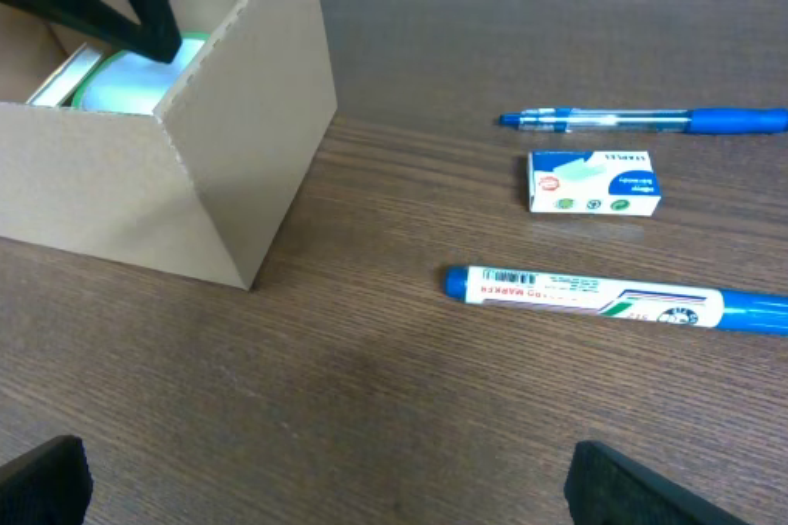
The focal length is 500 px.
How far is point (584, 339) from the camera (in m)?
0.201
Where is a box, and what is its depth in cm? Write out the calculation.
Position in the image: (601, 183)
Edge pixels: (594, 151), (594, 212)
Size in pixels = 212 − 151 = 61 px
Actual size ≈ 2.9 cm
Distance from the camera = focal length × actual size / size in pixels = 500 × 2.9 / 61 = 23.8 cm
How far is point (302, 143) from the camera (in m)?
0.260
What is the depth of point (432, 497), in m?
0.178
